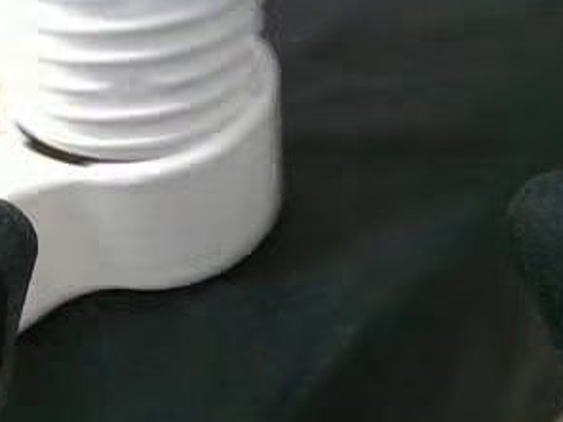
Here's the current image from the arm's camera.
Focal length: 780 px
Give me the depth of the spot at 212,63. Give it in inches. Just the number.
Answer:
7.0
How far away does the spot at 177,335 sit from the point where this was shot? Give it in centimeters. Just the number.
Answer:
20.9
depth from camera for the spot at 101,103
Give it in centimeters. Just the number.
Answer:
17.4
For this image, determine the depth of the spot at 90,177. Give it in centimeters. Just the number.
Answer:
18.4
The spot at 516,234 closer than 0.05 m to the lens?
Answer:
nope
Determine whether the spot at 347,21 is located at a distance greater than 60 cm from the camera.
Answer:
nope
